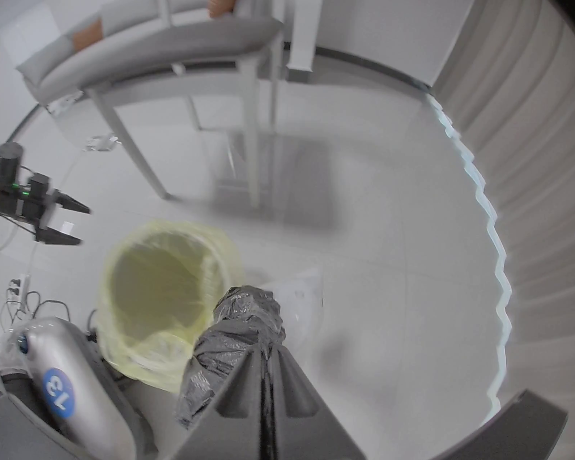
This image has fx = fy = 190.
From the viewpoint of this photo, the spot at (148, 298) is 288 millimetres away.
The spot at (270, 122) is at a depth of 696 millimetres.
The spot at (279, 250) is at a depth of 534 millimetres.
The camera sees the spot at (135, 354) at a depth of 184 millimetres.
